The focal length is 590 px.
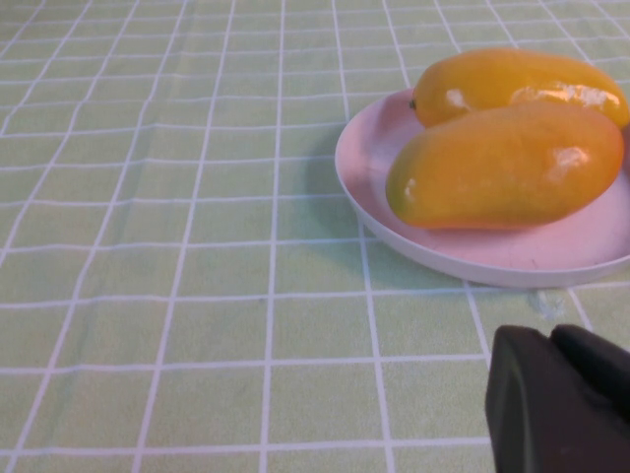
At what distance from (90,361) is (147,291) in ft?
0.146

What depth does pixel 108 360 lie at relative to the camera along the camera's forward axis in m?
0.265

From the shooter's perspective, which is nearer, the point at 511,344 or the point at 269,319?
the point at 511,344

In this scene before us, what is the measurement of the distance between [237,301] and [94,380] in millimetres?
72

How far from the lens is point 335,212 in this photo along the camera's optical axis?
0.333m

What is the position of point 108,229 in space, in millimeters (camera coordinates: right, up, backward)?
(-112, 9, -331)

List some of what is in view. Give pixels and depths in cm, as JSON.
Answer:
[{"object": "pink plate", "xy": [473, 262], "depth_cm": 27.2}]

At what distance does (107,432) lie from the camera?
238mm

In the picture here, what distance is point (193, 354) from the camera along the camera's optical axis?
0.265 metres

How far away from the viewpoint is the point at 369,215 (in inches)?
12.80

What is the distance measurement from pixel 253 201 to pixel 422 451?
17.4cm

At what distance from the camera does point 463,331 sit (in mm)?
267

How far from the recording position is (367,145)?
368mm

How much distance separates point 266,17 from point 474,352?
397mm

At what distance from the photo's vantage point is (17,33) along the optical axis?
1.776 ft

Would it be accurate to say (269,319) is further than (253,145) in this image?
No

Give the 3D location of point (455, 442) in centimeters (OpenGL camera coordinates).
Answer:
(5.5, -7.6, -22.8)
